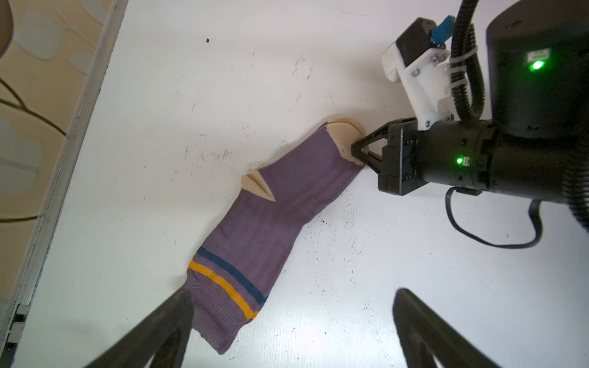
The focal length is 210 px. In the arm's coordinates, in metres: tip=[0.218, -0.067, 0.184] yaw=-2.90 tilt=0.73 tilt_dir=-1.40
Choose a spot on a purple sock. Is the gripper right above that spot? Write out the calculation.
Purple sock: pixel (274, 210)
Spot straight below the gripper: (282, 264)
Error right in the image ≈ -0.012 m
Error up in the image ≈ 0.063 m
Image right, in the arm's axes = (cos(yaw), sin(yaw)) = (cos(-2.90), sin(-2.90)) = (-0.971, -0.239)
Image up, in the arm's axes = (-sin(yaw), cos(yaw)) = (0.239, -0.971)
Move = error right * image right + error up * image up = -0.012 * (-0.971, -0.239) + 0.063 * (0.239, -0.971) = (0.027, -0.058) m
New position = tip + move = (0.218, -0.067) + (0.027, -0.058) = (0.245, -0.125) m
Distance to move = sqrt(0.027^2 + (-0.058)^2) = 0.064 m
Lined up (within 0.02 m)? 0.064 >= 0.02, so no
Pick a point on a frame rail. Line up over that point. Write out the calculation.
Frame rail: pixel (63, 152)
Spot straight below the gripper: (282, 264)
Error right in the image ≈ -0.353 m
Error up in the image ≈ 0.157 m
Image right, in the arm's axes = (cos(yaw), sin(yaw)) = (cos(-2.90), sin(-2.90)) = (-0.971, -0.239)
Image up, in the arm's axes = (-sin(yaw), cos(yaw)) = (0.239, -0.971)
Move = error right * image right + error up * image up = -0.353 * (-0.971, -0.239) + 0.157 * (0.239, -0.971) = (0.380, -0.068) m
New position = tip + move = (0.218, -0.067) + (0.380, -0.068) = (0.598, -0.135) m
Distance to move = sqrt(0.380^2 + (-0.068)^2) = 0.386 m
Lined up before moving (within 0.02 m)? 0.386 >= 0.02, so no
